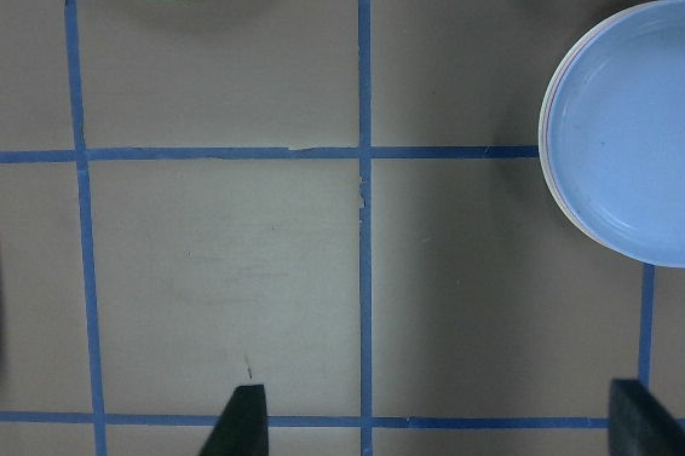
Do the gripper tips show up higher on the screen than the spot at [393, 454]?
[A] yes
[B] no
A
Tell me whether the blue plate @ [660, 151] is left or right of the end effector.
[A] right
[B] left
A
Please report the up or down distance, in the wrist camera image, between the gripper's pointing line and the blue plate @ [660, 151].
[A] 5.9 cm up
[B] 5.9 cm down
A
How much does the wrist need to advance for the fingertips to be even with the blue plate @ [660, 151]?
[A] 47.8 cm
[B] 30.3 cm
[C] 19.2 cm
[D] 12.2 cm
B
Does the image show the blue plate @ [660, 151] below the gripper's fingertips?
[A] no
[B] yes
A
